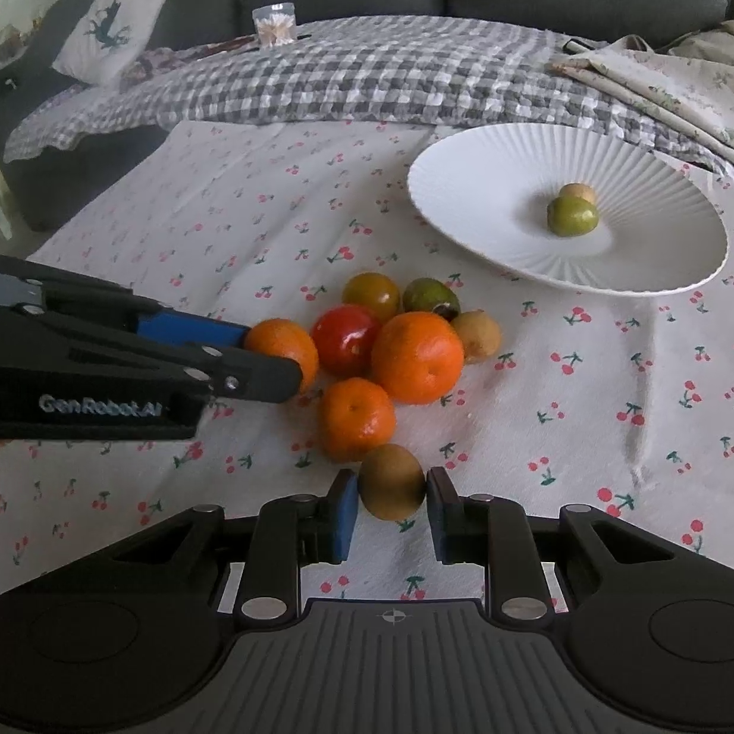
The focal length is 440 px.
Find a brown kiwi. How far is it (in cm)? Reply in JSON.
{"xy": [393, 482], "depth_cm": 13.4}
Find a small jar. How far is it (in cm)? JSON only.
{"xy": [274, 24], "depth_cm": 54.2}
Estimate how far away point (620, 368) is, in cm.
20.7
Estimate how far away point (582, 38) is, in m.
0.591
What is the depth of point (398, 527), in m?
0.170
